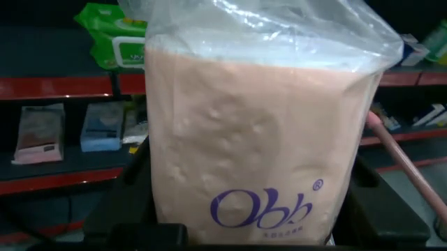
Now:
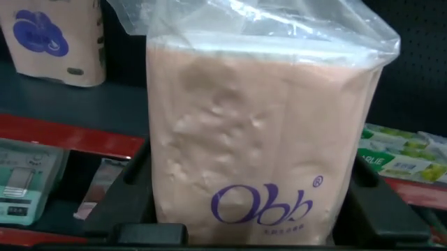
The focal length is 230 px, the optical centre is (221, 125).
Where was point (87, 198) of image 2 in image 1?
[21, 144]
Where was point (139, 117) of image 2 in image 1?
[24, 59]
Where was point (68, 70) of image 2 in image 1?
out of view
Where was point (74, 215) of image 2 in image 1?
[12, 162]
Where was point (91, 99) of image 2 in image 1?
out of view
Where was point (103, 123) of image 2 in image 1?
out of view
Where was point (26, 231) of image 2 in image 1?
out of view
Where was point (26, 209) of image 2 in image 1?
out of view
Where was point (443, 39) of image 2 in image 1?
out of view
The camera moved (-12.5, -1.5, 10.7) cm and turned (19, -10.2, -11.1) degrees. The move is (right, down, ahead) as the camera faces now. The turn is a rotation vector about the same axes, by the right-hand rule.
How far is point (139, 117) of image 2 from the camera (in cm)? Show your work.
Match in image 1: (24, 59)
Lens distortion: small
With the camera's turn undone = (24, 59) rotated by (-19, 10.2, 11.1) degrees = (101, 113)
Disparity in x = 101 - 139 = -38 px
Pixels from centre = 101 - 221 = -120 px
Depth = (focal length * move right - pixels from centre * move ahead) / disparity = (230 * (-12.5) - (-120) * 10.7) / (-38) = (-2875 - (-1284)) / (-38) = -1591 / (-38) = 41.9 cm
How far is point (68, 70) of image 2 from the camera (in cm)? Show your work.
Match in image 1: out of view, so can't triangulate
Depth: about 42.0 cm
